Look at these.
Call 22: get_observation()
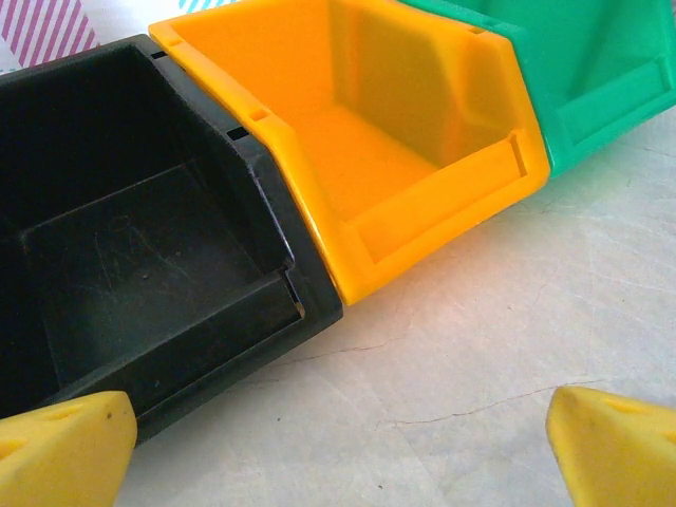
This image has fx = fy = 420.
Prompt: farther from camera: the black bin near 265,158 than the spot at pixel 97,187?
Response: Nope.

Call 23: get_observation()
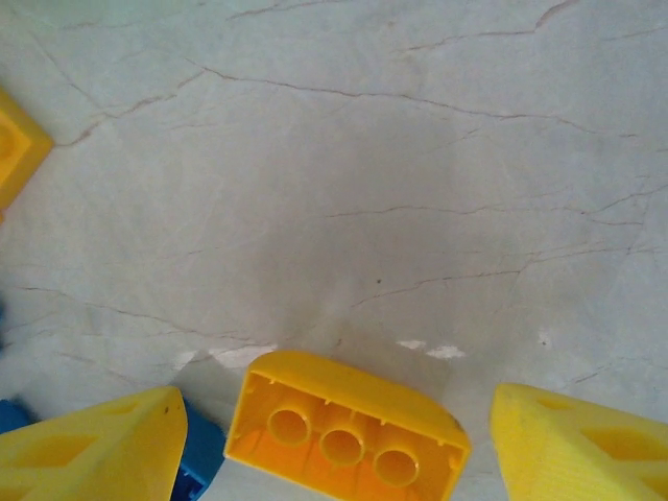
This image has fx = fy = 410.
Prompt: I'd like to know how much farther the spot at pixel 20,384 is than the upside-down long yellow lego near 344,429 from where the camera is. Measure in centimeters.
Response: 4.4

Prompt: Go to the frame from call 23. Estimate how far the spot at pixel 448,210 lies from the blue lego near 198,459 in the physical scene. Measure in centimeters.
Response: 10.9

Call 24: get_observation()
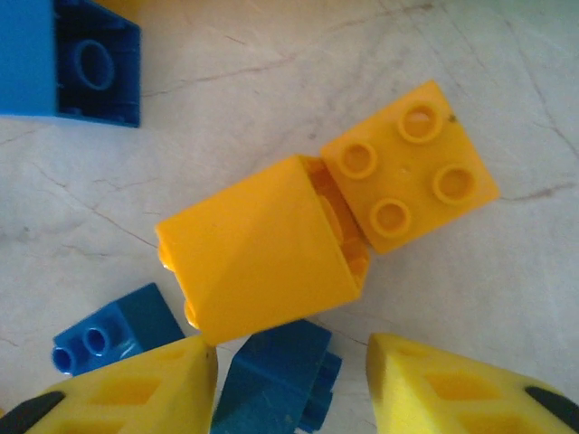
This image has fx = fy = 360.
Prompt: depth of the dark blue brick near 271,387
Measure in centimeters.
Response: 8.4

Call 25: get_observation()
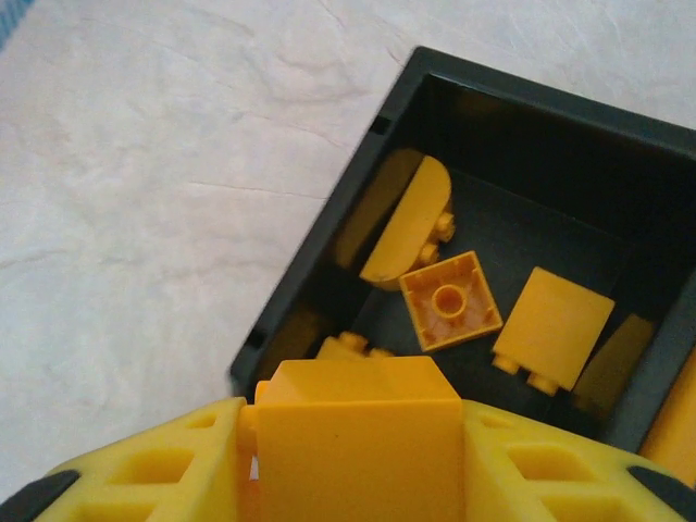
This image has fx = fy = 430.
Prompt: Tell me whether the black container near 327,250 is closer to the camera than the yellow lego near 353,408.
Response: Nope.

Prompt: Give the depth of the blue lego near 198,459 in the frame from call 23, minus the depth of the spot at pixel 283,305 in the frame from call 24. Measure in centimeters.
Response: 5.5

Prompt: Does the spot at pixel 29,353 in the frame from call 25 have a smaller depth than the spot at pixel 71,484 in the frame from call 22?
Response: Nope.

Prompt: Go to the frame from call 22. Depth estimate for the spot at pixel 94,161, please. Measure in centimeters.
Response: 23.4

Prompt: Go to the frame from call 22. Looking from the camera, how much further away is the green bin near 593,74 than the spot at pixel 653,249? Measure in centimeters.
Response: 6.9

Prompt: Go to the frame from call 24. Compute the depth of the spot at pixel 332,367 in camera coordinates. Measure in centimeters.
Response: 9.8

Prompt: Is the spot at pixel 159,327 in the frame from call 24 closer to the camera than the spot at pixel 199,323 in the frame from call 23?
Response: Yep.

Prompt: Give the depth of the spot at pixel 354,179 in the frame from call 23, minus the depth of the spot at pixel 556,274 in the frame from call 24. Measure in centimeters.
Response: 3.2

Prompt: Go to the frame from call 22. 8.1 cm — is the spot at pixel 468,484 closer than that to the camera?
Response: Nope.

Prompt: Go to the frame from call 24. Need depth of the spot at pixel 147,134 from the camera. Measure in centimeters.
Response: 11.6

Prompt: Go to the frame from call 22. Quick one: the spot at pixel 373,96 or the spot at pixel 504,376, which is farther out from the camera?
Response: spot at pixel 373,96

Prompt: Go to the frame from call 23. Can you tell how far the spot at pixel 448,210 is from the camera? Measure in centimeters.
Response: 11.7

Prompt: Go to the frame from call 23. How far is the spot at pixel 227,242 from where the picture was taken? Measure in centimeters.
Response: 13.0

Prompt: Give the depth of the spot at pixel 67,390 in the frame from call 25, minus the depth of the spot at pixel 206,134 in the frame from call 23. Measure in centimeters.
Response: 14.5

